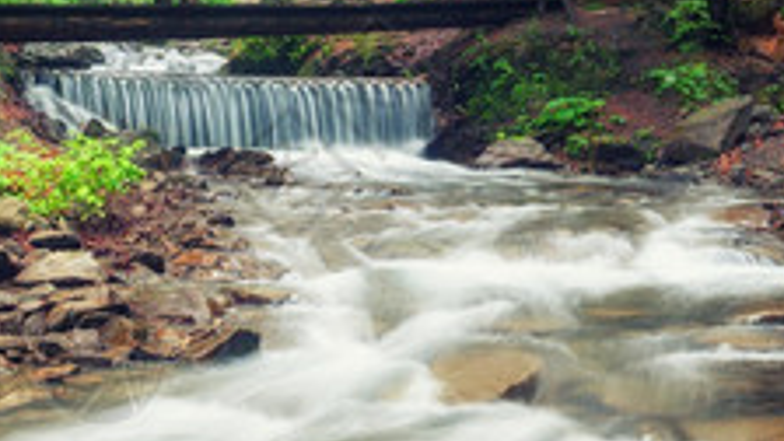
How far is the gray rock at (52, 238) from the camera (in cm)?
750.8
